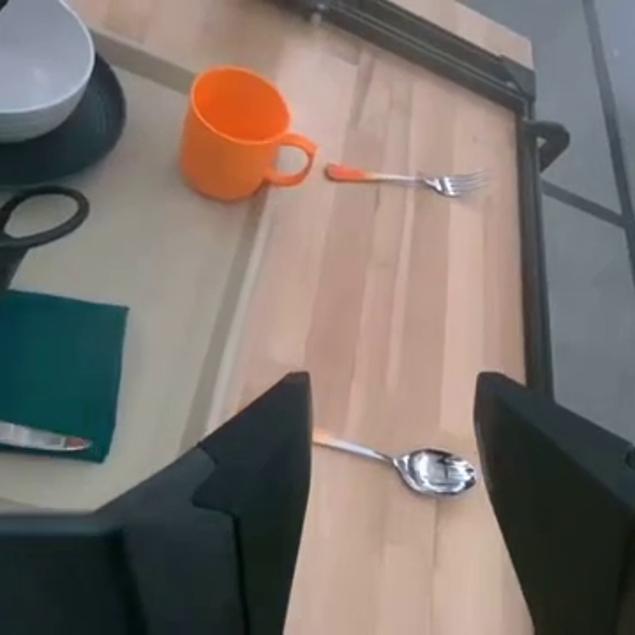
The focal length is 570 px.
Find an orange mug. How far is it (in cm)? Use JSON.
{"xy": [247, 104], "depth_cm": 52.1}
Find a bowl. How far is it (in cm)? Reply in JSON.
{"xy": [20, 62], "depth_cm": 48.5}
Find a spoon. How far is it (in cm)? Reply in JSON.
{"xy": [438, 475], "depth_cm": 50.0}
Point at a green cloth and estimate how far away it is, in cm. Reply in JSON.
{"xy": [14, 362], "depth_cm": 40.8}
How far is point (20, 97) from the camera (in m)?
0.48
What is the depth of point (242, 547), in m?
0.07
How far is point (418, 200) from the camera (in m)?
0.66
